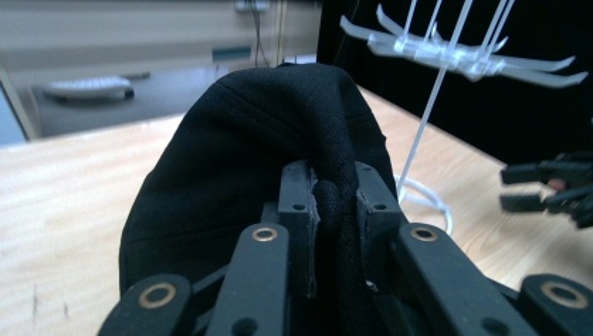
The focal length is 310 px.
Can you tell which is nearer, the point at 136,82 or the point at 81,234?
the point at 81,234

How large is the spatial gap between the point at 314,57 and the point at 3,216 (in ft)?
5.924

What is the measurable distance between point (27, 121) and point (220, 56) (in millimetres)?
841

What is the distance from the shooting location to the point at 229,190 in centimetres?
13.7

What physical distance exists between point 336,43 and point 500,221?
1.524 metres

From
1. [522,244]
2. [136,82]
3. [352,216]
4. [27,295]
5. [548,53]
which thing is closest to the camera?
[352,216]

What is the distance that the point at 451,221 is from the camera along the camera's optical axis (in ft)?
1.305

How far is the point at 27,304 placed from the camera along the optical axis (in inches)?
10.01

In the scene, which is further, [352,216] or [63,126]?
[63,126]

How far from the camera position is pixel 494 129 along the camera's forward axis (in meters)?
1.145

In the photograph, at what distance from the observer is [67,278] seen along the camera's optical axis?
0.276 m

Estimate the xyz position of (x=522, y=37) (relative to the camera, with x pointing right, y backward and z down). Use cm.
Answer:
(75.5, -102.4, -43.6)

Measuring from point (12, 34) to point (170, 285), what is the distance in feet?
4.829

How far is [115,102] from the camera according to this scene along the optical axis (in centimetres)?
170.5

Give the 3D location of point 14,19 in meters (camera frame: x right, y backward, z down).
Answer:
(-0.960, -1.043, -0.508)

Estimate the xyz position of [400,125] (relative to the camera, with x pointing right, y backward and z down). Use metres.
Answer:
(0.210, -0.620, -0.086)

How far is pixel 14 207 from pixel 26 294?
0.411 feet

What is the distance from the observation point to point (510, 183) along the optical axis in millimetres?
404

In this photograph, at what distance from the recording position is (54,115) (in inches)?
59.86

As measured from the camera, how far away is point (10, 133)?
1.075m

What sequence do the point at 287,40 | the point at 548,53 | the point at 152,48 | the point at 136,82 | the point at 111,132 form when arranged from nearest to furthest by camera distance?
the point at 111,132
the point at 548,53
the point at 152,48
the point at 287,40
the point at 136,82

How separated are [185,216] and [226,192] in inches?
0.83

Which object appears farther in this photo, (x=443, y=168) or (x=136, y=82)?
(x=136, y=82)
